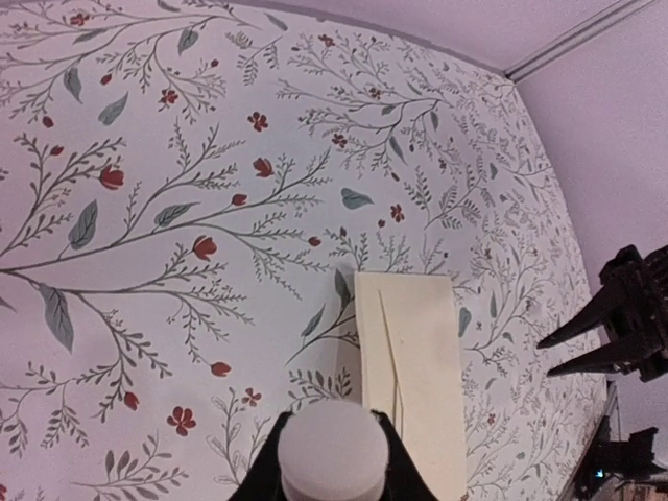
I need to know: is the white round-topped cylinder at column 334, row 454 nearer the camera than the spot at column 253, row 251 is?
Yep.

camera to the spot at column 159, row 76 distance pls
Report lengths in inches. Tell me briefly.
The spot at column 159, row 76 is at a depth of 8.6 inches.

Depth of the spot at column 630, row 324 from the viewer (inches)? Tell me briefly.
The range from the camera to the spot at column 630, row 324 is 7.8 inches.

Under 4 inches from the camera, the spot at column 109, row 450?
Nope.

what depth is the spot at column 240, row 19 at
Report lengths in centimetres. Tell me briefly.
The estimated depth of the spot at column 240, row 19 from the camera is 27.3 centimetres.

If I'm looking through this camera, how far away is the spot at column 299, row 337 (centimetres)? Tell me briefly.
The camera is separated from the spot at column 299, row 337 by 23.0 centimetres.

